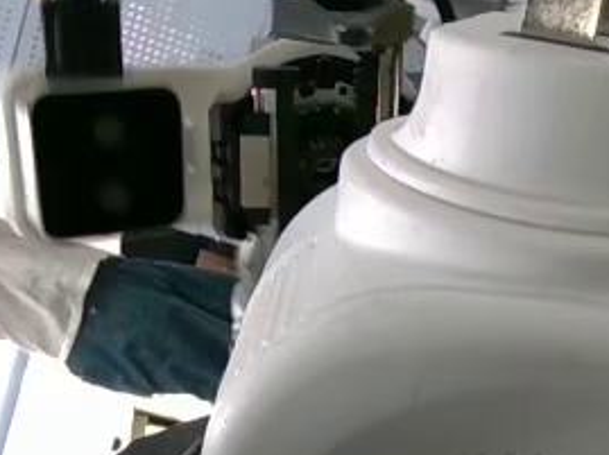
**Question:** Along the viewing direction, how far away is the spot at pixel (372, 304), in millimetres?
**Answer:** 70 mm.

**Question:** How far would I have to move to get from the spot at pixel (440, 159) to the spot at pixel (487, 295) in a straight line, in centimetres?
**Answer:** 1.4 cm.

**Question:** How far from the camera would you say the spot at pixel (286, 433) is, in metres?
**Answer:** 0.070 m.

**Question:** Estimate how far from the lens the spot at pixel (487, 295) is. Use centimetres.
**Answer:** 7.0 cm.

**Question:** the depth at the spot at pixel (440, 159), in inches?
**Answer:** 3.0 in.

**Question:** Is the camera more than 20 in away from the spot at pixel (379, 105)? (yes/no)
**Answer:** No.

